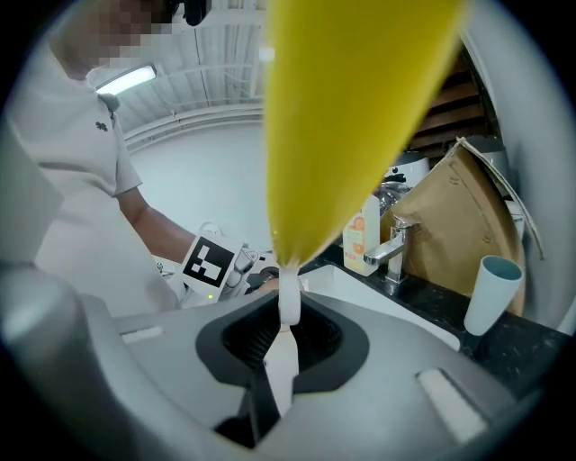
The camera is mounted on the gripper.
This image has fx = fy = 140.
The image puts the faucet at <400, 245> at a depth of 256 millimetres.
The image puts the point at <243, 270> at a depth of 187 millimetres.
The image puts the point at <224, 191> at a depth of 2016 millimetres.
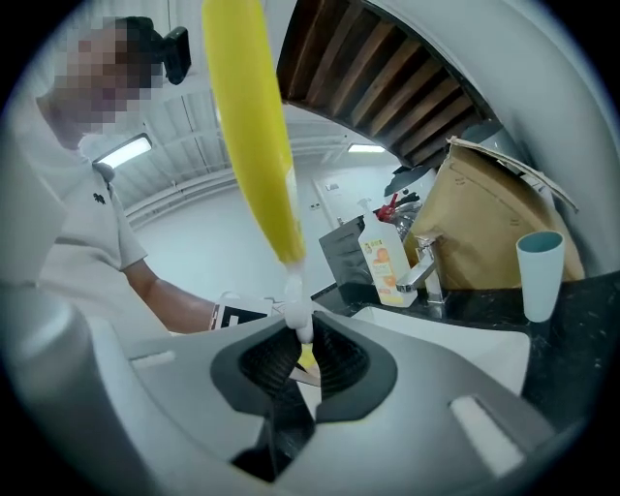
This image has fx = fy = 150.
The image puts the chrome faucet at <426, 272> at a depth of 248 millimetres.
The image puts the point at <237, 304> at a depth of 145 millimetres.
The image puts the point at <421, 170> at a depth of 964 millimetres.
